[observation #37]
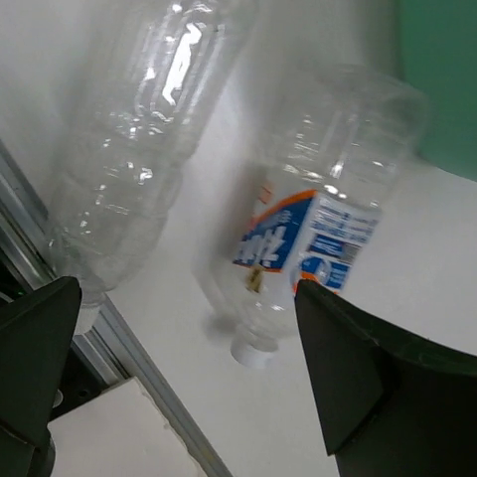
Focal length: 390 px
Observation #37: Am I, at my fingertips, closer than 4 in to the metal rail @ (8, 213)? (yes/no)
no
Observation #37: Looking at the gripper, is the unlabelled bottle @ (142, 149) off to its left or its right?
left
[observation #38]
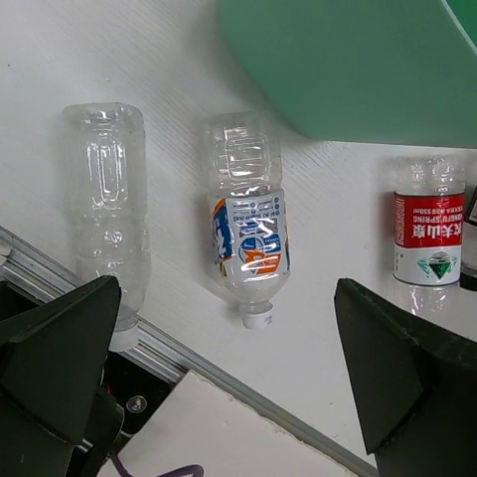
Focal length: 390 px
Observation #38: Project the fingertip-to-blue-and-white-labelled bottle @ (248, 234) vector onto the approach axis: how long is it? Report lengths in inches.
5.2 in
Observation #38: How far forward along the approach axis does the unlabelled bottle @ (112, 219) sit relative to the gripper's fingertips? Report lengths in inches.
5.7 in
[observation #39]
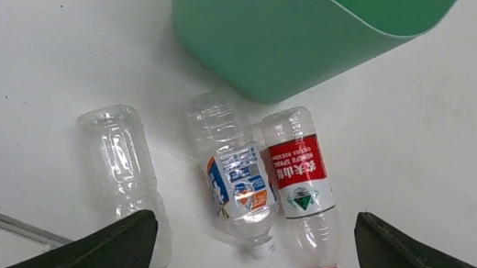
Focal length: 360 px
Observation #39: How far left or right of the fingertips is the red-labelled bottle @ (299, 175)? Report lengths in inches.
right: 1.6 in
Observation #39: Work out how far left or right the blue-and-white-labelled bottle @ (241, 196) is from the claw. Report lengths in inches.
left: 0.9 in
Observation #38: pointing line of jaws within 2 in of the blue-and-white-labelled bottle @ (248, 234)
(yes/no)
no
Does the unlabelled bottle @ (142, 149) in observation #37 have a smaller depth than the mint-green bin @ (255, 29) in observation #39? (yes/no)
yes
